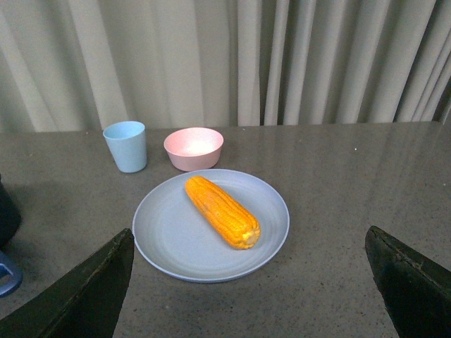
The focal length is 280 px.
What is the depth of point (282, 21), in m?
0.571
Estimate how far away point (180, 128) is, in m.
0.732
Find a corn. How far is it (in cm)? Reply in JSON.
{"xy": [221, 210], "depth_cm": 38.8}
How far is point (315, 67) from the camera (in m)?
0.656
